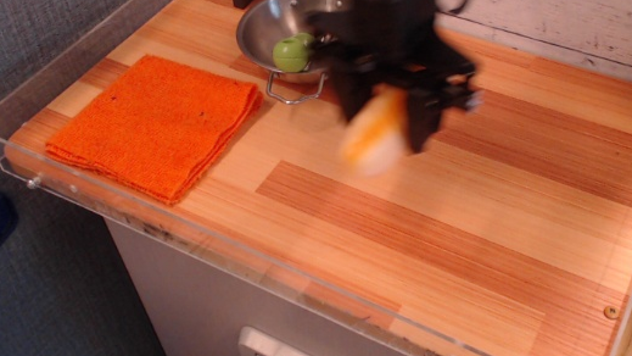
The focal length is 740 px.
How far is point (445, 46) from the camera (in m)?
0.387
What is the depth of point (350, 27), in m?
0.403
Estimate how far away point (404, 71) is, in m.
0.403
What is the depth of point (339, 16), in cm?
41.1
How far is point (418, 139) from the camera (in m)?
0.413
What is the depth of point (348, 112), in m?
0.433
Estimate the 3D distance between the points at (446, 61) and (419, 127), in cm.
4.4
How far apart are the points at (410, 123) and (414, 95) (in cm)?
2.2
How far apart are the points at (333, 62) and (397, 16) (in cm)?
5.7
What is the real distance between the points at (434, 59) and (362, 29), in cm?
4.0
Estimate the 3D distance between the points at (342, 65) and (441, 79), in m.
0.057
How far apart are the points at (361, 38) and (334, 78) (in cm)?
3.7
